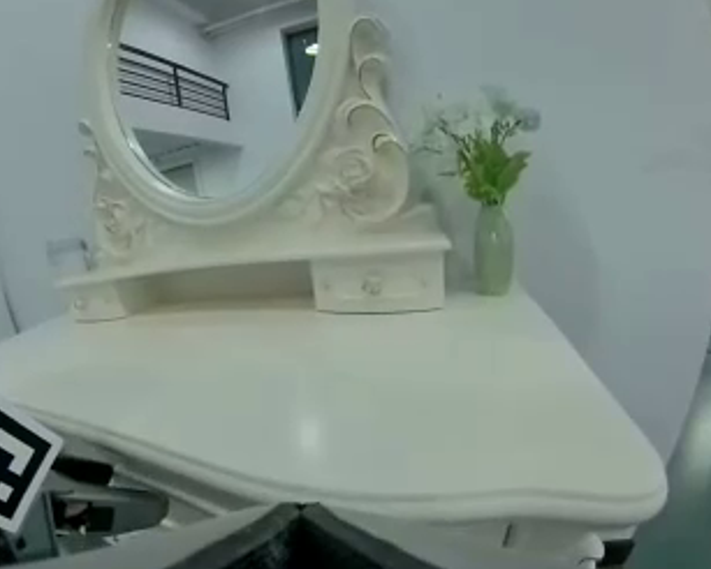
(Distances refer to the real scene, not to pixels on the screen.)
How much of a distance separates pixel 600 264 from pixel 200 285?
0.689 meters

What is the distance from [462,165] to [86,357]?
558 millimetres

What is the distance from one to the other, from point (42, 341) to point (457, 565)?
732 mm

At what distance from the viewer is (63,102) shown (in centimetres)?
62.1

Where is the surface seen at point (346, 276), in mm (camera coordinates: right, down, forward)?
(-11, -11, 449)

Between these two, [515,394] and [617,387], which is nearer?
[515,394]

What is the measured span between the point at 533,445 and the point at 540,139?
47.2 centimetres

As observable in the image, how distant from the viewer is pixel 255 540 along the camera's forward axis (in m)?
0.071

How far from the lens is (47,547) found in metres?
0.126

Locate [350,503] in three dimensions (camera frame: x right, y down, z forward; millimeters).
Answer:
(0, 116, 164)

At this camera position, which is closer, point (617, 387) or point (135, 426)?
point (135, 426)

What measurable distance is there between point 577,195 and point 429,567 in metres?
0.590

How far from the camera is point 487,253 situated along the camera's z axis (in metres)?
0.477

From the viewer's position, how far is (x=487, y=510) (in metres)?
0.156

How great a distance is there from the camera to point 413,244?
1.378 feet

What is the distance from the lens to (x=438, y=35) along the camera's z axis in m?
0.484

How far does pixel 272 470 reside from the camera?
0.599 feet

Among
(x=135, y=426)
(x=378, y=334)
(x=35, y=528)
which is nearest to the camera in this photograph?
(x=35, y=528)

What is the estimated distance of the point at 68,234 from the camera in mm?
704

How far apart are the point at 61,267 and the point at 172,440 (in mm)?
695

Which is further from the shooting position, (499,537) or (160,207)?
(160,207)

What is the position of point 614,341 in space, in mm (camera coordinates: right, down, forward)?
(455, 85, 545)

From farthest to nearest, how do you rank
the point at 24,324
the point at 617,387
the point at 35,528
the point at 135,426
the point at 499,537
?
1. the point at 24,324
2. the point at 617,387
3. the point at 135,426
4. the point at 499,537
5. the point at 35,528
